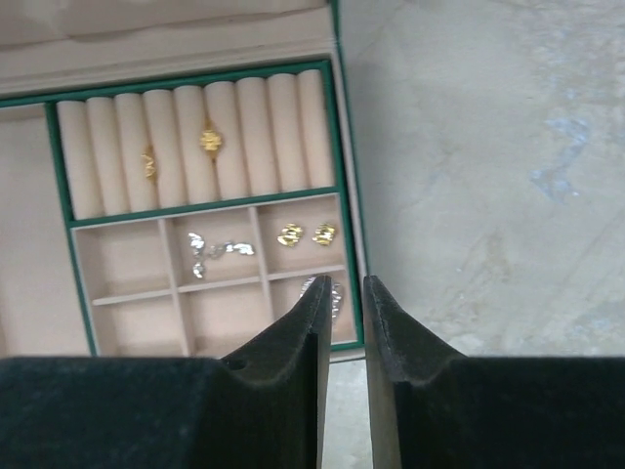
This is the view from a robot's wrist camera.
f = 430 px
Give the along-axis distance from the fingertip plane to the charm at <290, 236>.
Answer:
2.8 in.
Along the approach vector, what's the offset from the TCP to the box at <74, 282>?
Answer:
2.0 in.
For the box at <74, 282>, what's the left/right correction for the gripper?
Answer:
6.3 in to the left.
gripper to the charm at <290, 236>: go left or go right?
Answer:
Left.
